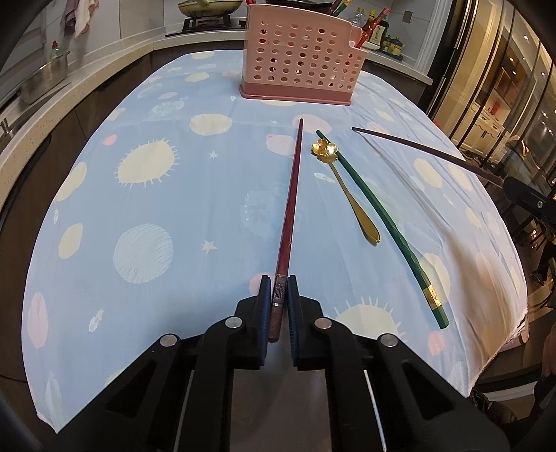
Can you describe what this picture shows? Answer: A dark gripper reaches over a blue spotted table where chopsticks and a small gold and black utensil lie, with a pinkish perforated container at the back.
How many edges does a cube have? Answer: A cube has twelve edges.
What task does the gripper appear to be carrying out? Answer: Picking up or sorting utensils
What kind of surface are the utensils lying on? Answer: They are lying on a light blue surface patterned with pale spots and small star-like shapes.
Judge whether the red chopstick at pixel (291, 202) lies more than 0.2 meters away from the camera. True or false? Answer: false
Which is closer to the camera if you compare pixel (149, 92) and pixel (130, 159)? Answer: It looks like pixel (130, 159) is nearer.
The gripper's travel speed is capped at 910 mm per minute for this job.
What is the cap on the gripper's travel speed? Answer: 910 mm per minute
